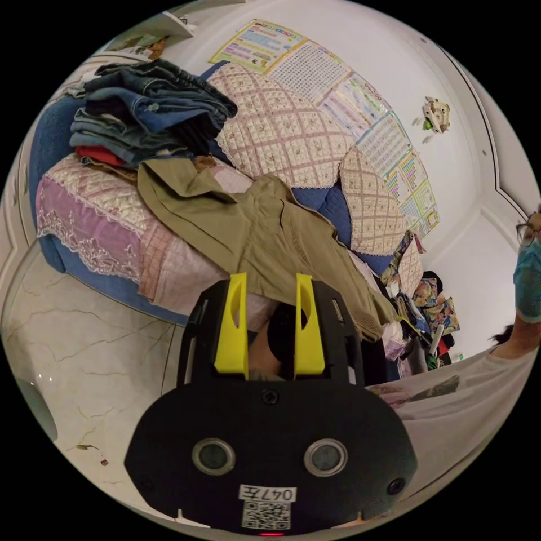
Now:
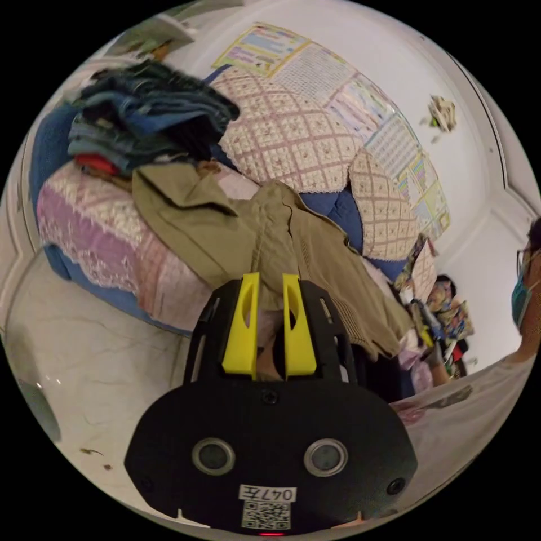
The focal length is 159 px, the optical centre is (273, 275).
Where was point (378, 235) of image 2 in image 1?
[366, 231]
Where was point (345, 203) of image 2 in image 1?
[335, 198]
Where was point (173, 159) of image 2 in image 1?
[173, 153]
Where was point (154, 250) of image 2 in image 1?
[159, 237]
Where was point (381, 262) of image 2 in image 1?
[368, 257]
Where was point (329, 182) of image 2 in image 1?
[320, 179]
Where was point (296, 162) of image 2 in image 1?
[288, 158]
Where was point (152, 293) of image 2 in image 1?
[155, 278]
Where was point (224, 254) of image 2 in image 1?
[222, 242]
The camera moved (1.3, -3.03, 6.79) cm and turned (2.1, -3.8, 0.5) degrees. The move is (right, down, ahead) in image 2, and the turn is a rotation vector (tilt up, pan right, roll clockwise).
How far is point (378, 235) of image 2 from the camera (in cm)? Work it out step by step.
Match in image 1: (366, 231)
Lens distortion: too large to triangulate
Estimated depth ≈ 179.6 cm
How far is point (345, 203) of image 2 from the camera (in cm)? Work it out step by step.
Match in image 1: (335, 198)
Lens distortion: too large to triangulate
Estimated depth ≈ 162.9 cm
